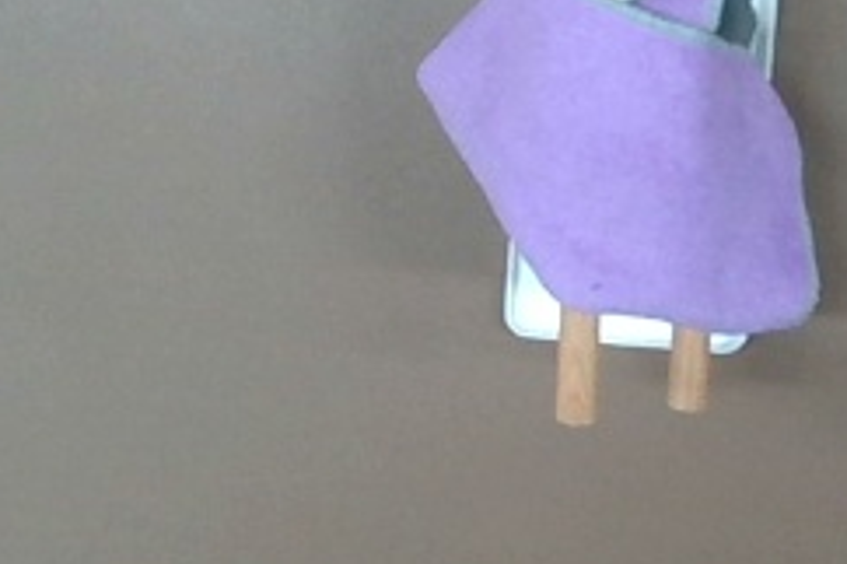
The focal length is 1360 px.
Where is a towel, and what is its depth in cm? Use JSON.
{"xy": [624, 131], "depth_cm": 44.7}
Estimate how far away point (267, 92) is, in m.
0.592
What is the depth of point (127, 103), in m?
0.596
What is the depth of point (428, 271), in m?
0.600
